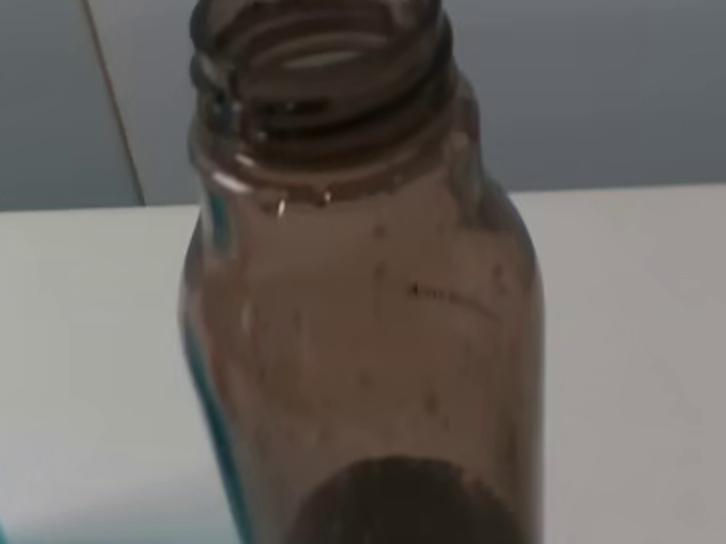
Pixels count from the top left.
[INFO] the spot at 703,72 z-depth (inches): 22.8
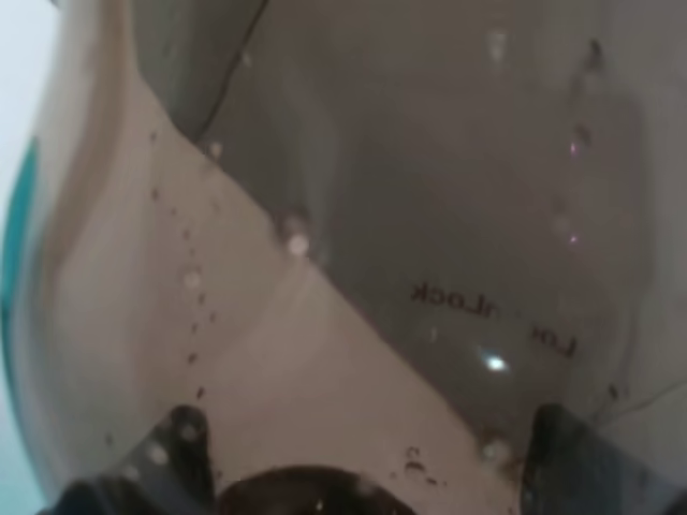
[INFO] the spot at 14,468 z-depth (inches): 8.9
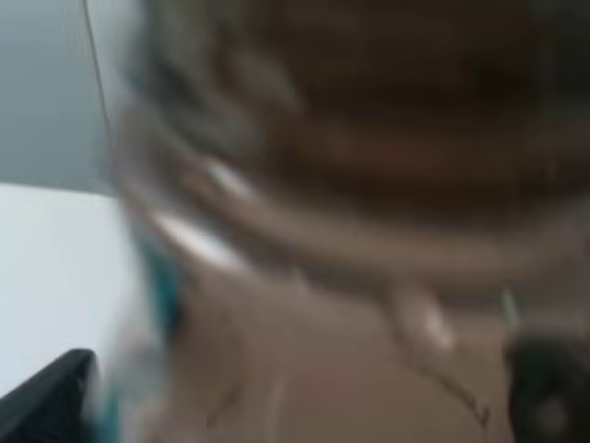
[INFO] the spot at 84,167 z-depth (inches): 18.9
